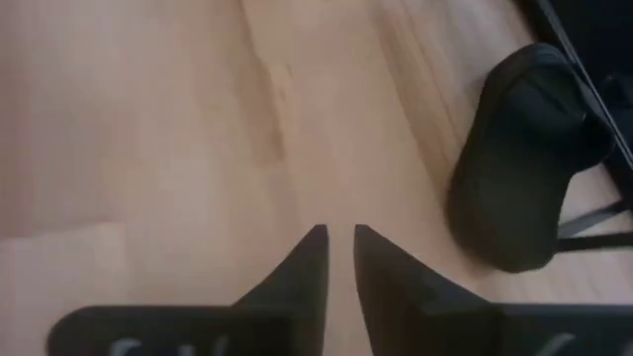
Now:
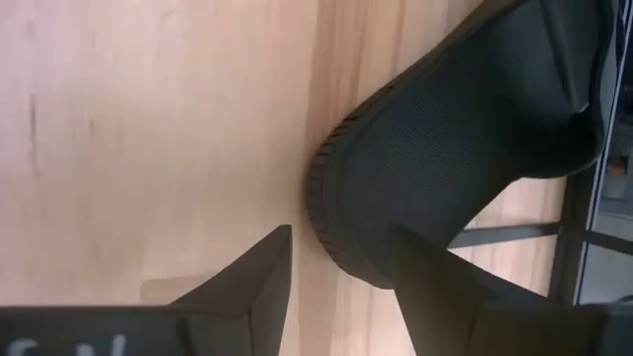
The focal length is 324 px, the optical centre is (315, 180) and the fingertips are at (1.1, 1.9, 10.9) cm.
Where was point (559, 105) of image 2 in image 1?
[567, 121]
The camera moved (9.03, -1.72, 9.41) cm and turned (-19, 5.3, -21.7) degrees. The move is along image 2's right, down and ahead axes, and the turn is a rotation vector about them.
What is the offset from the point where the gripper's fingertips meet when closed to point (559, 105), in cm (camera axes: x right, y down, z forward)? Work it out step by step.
In image 1: (567, 121)
Lens distortion: too large to triangulate
Depth by eye ≈ 22.5 cm
Right of the camera ≈ 17.2 cm
Down from the camera ≈ -5.3 cm
From the fingertips = (right, down, depth) − fingertips = (17.2, -5.3, 22.5) − (1.1, 1.9, 10.9) = (16.1, -7.2, 11.6) cm
Between the fingers? no
